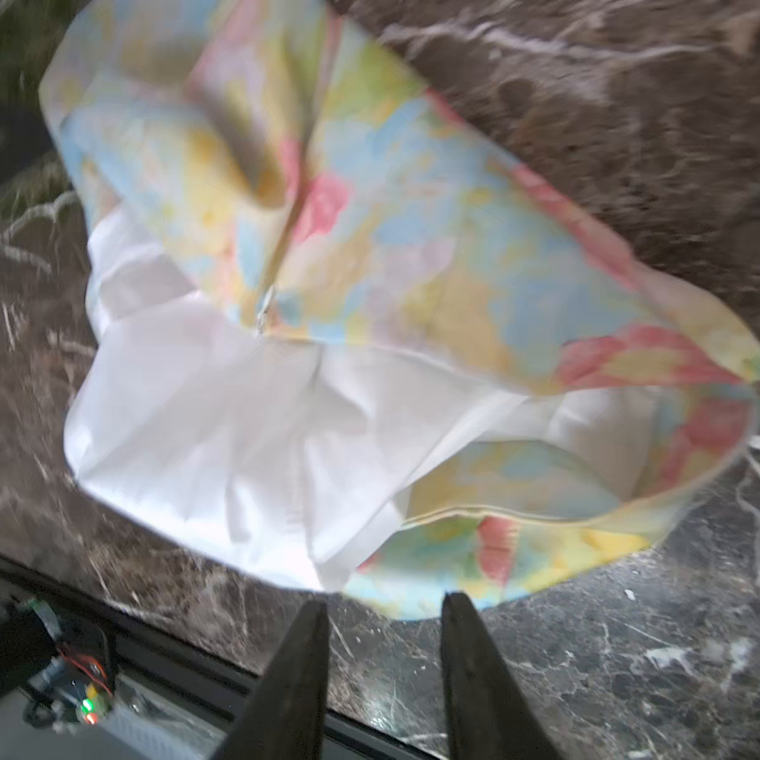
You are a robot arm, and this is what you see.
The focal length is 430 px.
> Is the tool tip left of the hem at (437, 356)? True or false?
true
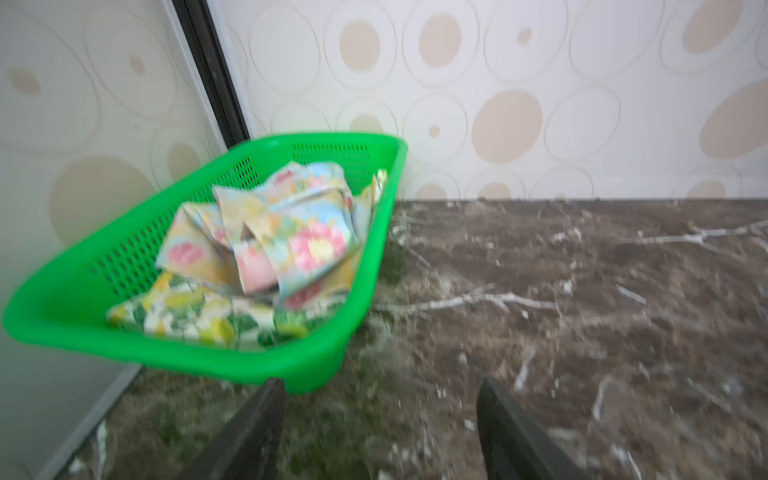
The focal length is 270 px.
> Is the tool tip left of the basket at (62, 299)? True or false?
false
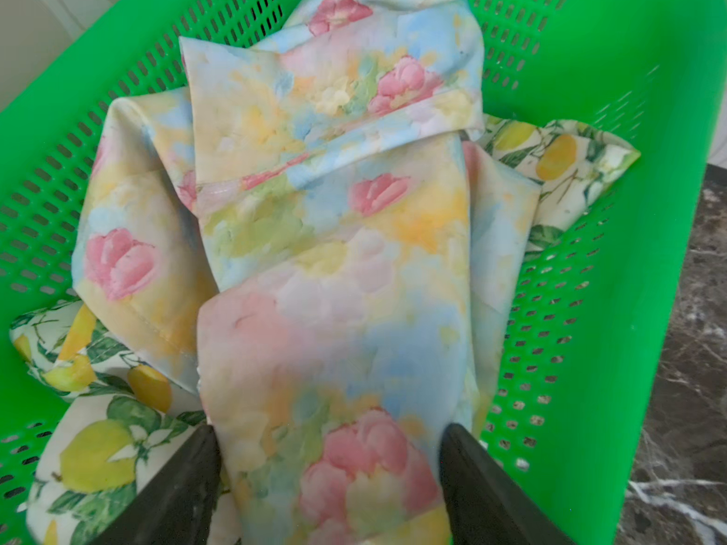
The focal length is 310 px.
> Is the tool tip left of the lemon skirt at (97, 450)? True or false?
false
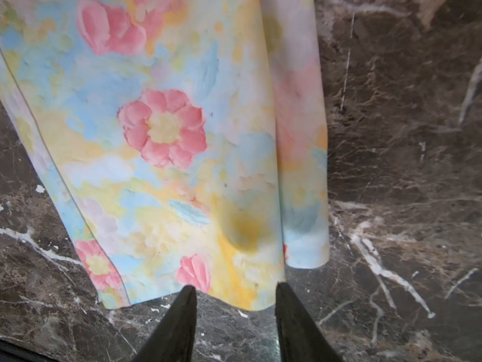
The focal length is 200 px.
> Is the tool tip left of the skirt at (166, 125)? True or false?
false
